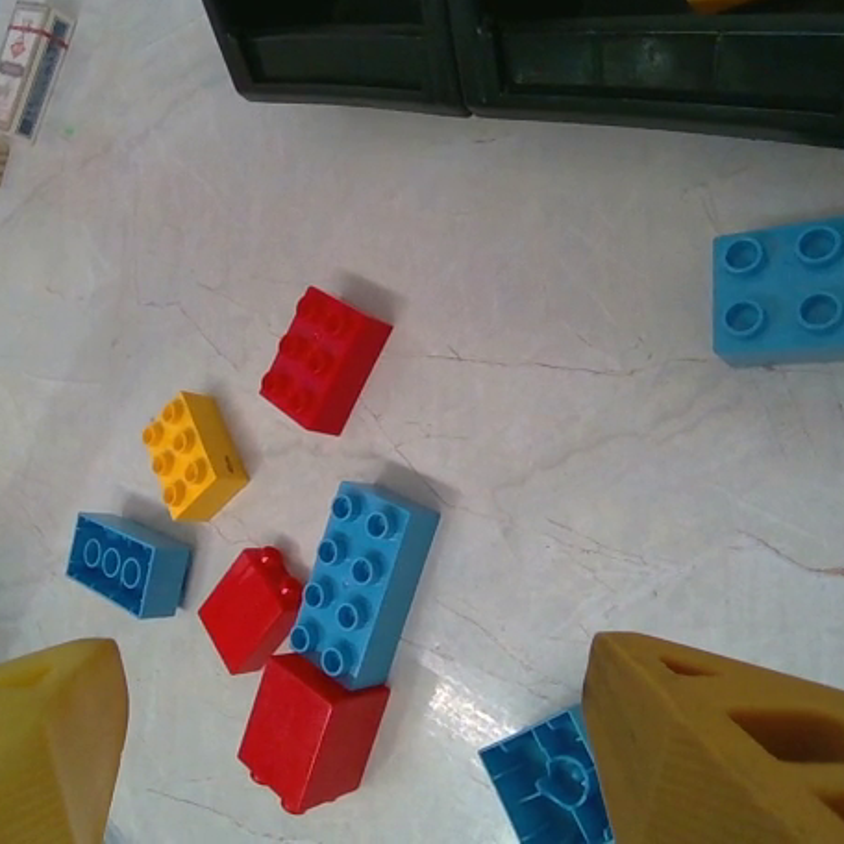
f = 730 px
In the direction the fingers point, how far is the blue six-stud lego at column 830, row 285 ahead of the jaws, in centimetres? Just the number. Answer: 9.8
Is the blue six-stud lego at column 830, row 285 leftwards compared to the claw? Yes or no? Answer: No.
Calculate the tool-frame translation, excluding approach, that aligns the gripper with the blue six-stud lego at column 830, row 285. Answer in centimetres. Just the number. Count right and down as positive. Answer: [11.4, -2.2]
